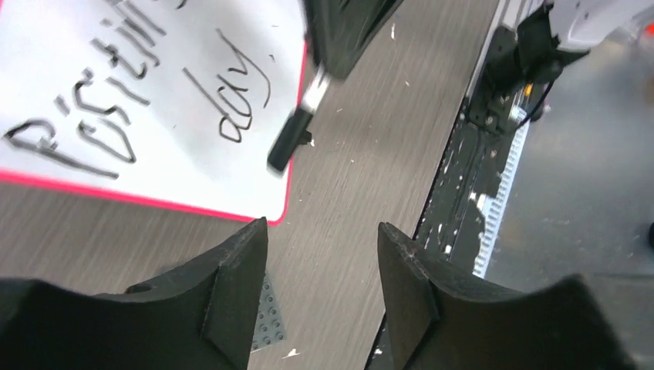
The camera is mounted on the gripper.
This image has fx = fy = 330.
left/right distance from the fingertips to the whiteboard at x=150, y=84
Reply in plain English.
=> The TCP must translate sideways to align with the whiteboard, by 13.7 centimetres left.
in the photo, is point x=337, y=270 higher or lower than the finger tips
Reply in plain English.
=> In the photo, point x=337, y=270 appears lower than the finger tips.
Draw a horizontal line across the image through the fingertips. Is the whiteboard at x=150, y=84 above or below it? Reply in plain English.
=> The whiteboard at x=150, y=84 appears above the fingertips in the image.
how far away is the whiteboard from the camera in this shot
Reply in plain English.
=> The depth of the whiteboard is 26.1 centimetres.
